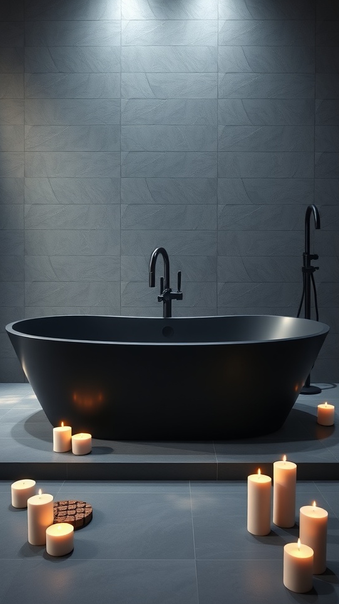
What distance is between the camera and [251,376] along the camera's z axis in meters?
2.66

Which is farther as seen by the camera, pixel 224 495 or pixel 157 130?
pixel 157 130

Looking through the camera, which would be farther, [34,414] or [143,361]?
[34,414]

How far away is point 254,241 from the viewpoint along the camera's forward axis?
4267 millimetres

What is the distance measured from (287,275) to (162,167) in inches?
49.1

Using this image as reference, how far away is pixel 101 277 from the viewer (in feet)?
14.1

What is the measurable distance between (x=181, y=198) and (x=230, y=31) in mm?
1295

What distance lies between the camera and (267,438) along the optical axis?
9.14 ft

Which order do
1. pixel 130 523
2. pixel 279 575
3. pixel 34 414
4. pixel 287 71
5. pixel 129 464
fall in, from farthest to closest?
pixel 287 71, pixel 34 414, pixel 129 464, pixel 130 523, pixel 279 575

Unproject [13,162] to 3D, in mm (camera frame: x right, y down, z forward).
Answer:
(-1188, -1059, 4272)

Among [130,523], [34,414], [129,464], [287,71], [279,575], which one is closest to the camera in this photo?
[279,575]

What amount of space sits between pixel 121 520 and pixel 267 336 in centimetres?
176

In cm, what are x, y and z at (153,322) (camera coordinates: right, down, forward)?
(-10, 13, 366)

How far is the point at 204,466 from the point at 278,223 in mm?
2329

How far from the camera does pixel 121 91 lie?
13.9 ft

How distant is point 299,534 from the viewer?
1905 millimetres

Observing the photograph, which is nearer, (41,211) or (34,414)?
(34,414)

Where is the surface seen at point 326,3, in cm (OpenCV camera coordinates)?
(117, -222, 419)

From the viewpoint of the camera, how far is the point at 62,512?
81.0 inches

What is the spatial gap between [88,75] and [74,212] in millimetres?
1030

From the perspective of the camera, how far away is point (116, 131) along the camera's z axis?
4.24m

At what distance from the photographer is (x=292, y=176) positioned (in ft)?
13.9

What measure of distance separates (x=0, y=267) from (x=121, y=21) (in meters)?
2.07
